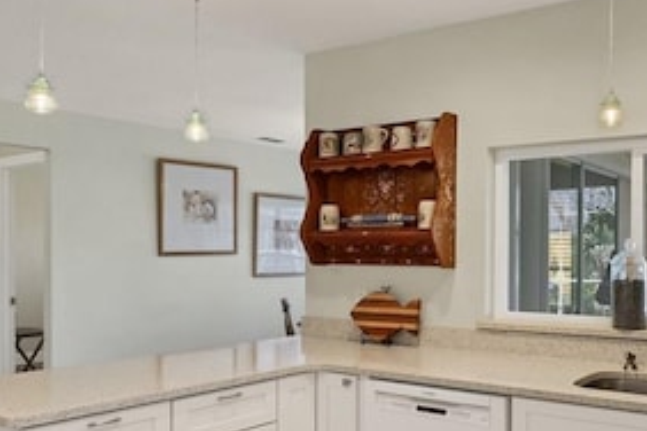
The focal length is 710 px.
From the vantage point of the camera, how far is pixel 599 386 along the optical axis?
2.46m

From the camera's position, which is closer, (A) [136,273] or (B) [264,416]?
(B) [264,416]

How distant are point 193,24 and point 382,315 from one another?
161cm

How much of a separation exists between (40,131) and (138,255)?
118 cm

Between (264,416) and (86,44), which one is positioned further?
(86,44)

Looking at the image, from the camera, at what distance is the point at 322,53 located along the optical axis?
380 centimetres

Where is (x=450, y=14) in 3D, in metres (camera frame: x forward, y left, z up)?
(3.11, -0.57, 0.89)

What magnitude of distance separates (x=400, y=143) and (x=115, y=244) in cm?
312

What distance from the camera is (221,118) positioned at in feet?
18.7

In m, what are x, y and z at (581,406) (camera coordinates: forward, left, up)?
(2.10, -0.80, -0.60)

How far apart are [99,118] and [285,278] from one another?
241 cm

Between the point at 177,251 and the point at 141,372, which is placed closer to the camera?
the point at 141,372

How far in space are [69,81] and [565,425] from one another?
145 inches

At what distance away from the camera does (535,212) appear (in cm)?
315

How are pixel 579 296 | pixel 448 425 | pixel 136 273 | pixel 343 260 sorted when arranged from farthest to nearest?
pixel 136 273, pixel 343 260, pixel 579 296, pixel 448 425

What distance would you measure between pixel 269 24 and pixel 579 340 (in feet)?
6.54

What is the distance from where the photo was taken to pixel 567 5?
286 cm

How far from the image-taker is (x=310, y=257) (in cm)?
375

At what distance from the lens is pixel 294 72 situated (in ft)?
13.9

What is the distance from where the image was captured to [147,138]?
6.01 metres

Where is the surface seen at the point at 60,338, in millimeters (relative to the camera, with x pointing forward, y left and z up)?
(5392, 1822, -881)

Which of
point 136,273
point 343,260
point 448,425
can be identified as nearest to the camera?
point 448,425

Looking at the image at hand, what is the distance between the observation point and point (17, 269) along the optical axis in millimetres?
6493
